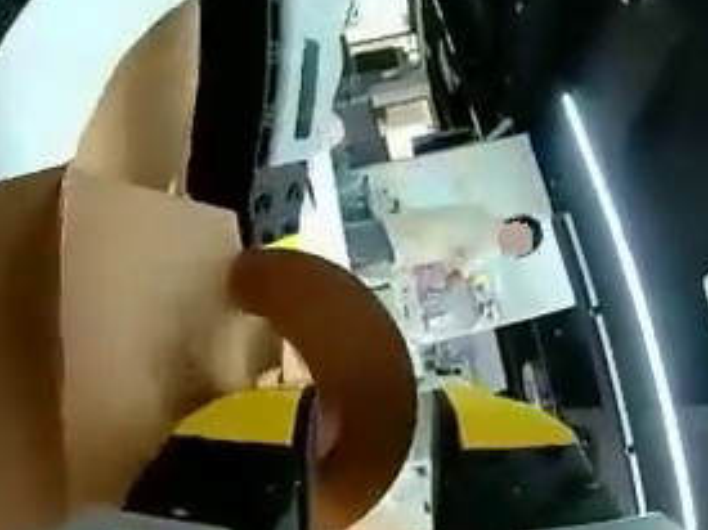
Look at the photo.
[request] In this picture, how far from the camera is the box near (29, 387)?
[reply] It's about 94 mm away.
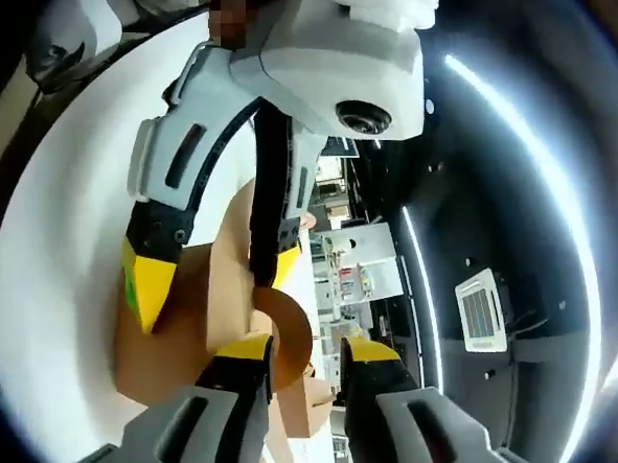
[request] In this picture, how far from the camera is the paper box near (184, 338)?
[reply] It's about 86 mm away.
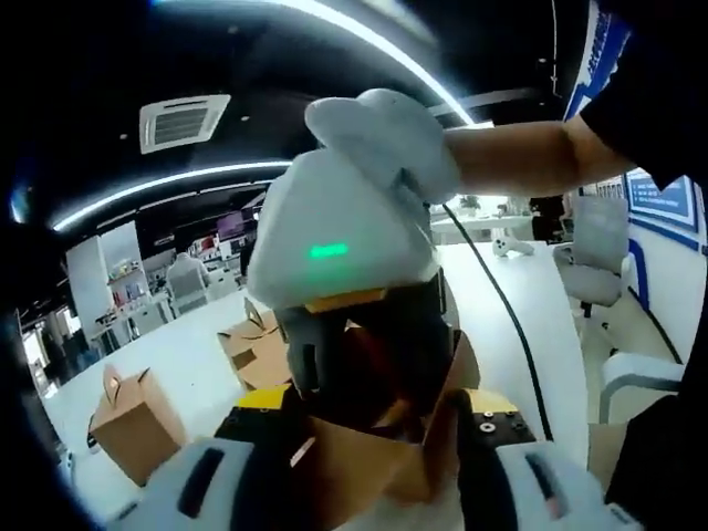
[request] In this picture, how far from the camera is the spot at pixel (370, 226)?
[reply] It's about 64 mm away.
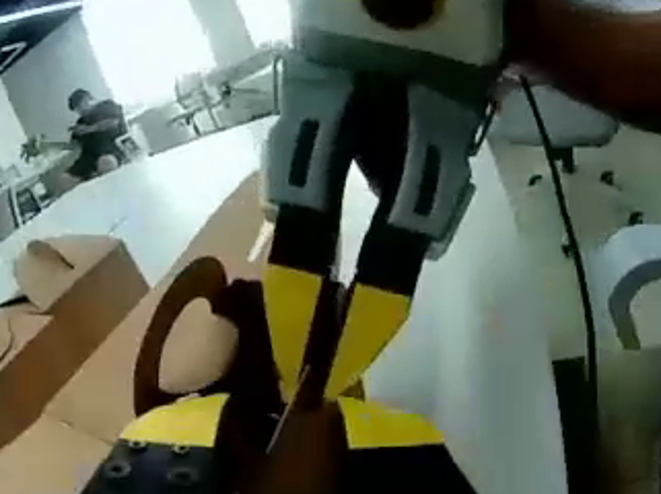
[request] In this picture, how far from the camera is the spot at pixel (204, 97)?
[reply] It's about 4171 mm away.
